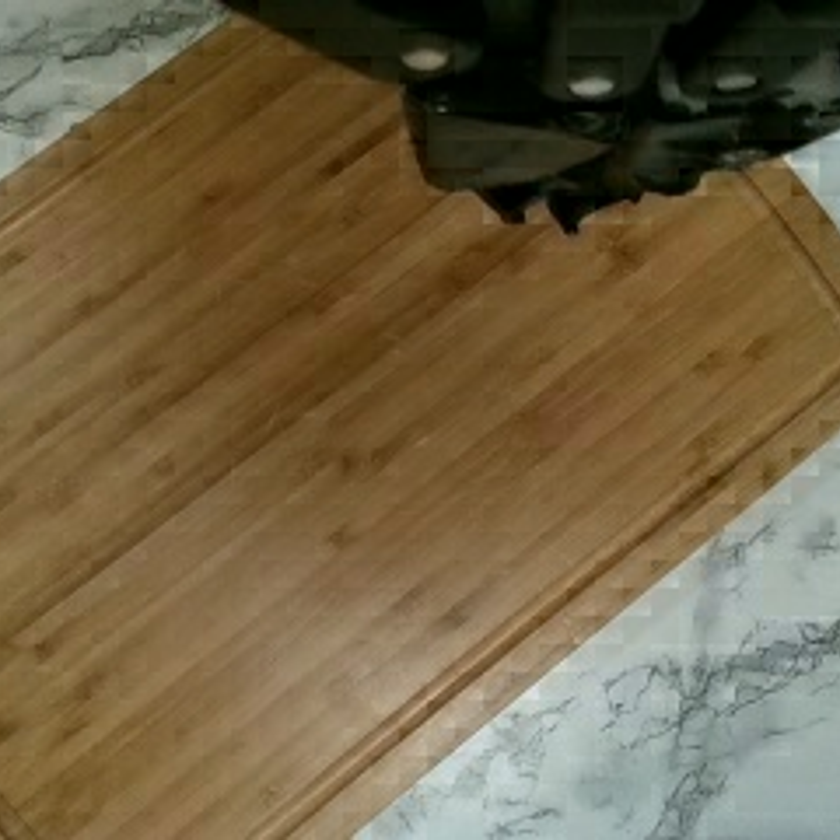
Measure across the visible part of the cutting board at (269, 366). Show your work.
True span ≈ 29.5 cm
Endpoints: (90, 119), (512, 699)
Span in the image = √((512 − 90)² + (699 − 119)²) = 717 px
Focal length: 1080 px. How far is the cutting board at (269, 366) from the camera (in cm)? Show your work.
Depth = focal length × true span / span in the image = 1080 × 29.5 / 717 = 44.4 cm
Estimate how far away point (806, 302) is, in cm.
43.6
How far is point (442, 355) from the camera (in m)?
0.43
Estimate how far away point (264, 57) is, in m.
0.47
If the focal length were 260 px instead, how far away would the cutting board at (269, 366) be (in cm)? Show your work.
Depth = focal length × true span / span in the image = 260 × 29.5 / 717 = 10.7 cm
